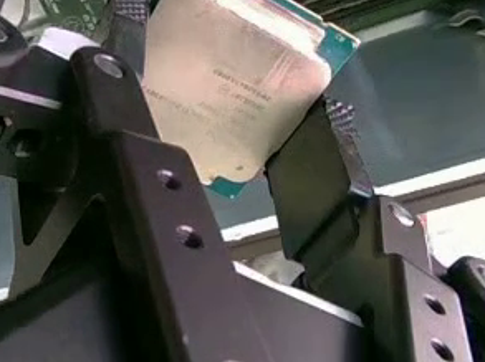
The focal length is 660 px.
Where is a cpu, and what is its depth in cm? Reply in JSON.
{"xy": [229, 83], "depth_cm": 14.5}
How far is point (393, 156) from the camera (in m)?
0.29
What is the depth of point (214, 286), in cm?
7.4
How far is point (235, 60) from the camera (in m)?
0.14
